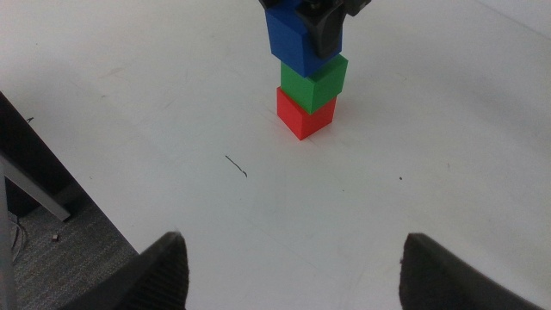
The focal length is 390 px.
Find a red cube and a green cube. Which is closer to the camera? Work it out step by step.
Red cube: at (303, 123), depth ≈ 44.6 cm
Green cube: at (312, 89), depth ≈ 39.5 cm
Comparison: 39.5 < 44.6
Closer: green cube
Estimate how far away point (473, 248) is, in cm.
40.8
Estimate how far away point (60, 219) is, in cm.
127.9
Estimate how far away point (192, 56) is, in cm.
54.4
